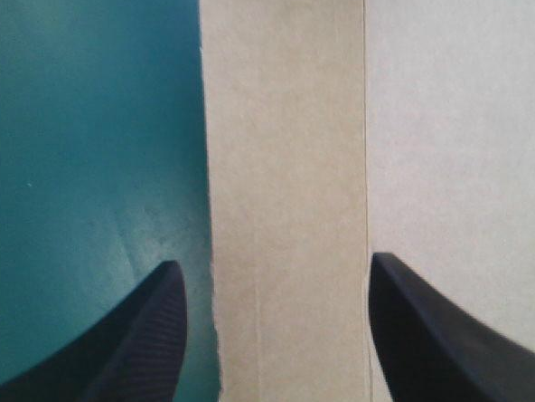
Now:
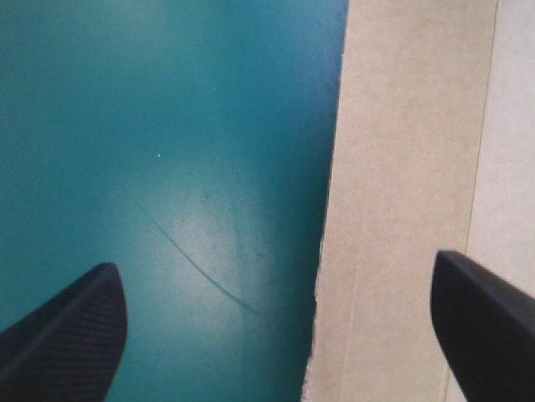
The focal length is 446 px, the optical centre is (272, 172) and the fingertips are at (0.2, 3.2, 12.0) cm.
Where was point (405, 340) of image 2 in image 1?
[320, 346]
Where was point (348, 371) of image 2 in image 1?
[265, 394]
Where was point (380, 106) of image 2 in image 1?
[254, 103]
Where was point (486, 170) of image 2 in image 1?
[375, 157]
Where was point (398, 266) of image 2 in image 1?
[301, 272]
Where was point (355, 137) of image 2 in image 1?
[231, 141]
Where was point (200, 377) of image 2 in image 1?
out of view
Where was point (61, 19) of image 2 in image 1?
out of view
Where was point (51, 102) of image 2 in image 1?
out of view
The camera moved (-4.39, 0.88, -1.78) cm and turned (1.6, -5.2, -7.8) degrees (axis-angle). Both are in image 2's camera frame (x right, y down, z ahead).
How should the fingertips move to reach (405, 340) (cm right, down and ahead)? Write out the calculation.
Match in image 1: (320, 346)
Lens distortion: small
Corrected for the turn = (320, 346) rotated by (-1.6, 5.2, 7.8) degrees = (336, 370)
Disparity in x = 336 - 405 = -69 px
Pixels from centre = 336 - 272 = 64 px
Depth = (focal length * move right - pixels from centre * move ahead) / disparity = (446 * (-4.39) - 64 * (-1.78)) / (-69) = (-1957.94 - (-113.92)) / (-69) = -1844.02 / (-69) = 26.7 cm
Right of the camera = (x - centre x) * depth / focal length = (405 - 272) * 26.7 / 446 = 8.0 cm
Down from the camera = (y - centre y) * depth / focal length = (340 - 172) * 26.7 / 446 = 10.1 cm
Offset = (right, down, depth) - fingertips = (8.0, 10.1, 26.7) - (0.2, 3.2, 12.0) = (7.8, 6.9, 14.7) cm
If I closed now, would that point be between the fingertips? no
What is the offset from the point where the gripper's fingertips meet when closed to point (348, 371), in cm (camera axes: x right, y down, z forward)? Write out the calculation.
Match in image 1: (265, 394)
Lens distortion: small
Corrected for the turn = (265, 394) rotated by (-1.6, 5.2, 7.8) degrees = (274, 409)
Disparity in x = 274 - 348 = -74 px
Pixels from centre = 274 - 272 = 2 px
Depth = (focal length * move right - pixels from centre * move ahead) / disparity = (446 * (-4.39) - 2 * (-1.78)) / (-74) = (-1957.94 - (-3.56)) / (-74) = -1954.38 / (-74) = 26.4 cm
Right of the camera = (x - centre x) * depth / focal length = (348 - 272) * 26.4 / 446 = 4.5 cm
Down from the camera = (y - centre y) * depth / focal length = (371 - 172) * 26.4 / 446 = 11.8 cm
Offset = (right, down, depth) - fingertips = (4.5, 11.8, 26.4) - (0.2, 3.2, 12.0) = (4.3, 8.6, 14.4) cm
If I closed now, would that point be between the fingertips? no
